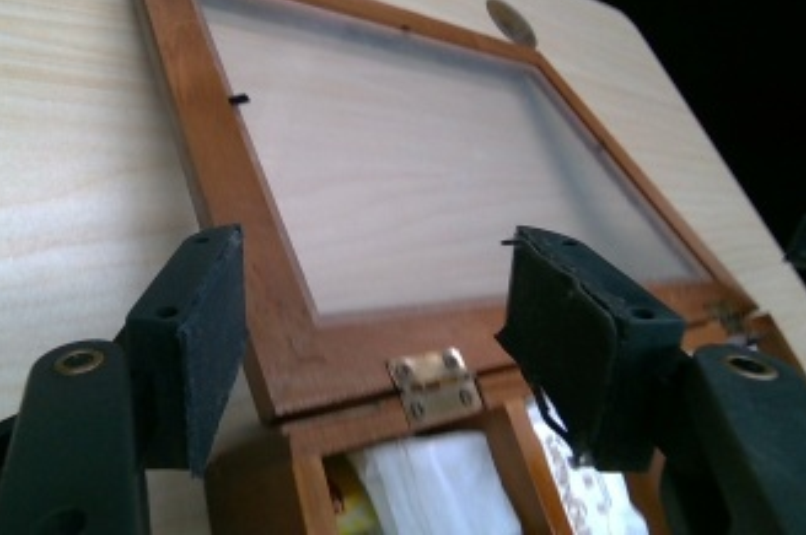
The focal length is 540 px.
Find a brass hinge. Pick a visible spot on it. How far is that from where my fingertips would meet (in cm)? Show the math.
Where the fingertips would meet: pixel (379, 276), depth ≈ 11.4 cm
Brass hinge: pixel (433, 379), depth ≈ 13.0 cm
Ahead = object depth − fingertip depth = 13.0 − 11.4 = 1.6 cm
Right of the fingertips ≈ 1.5 cm
Down from the fingertips ≈ 2.6 cm
Distance = √(ahead² + right² + down²) = √(1.6² + 1.5² + 2.6²) = 3.4 cm
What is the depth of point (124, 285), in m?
0.15
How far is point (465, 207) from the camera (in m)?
0.25
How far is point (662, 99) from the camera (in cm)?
48.3
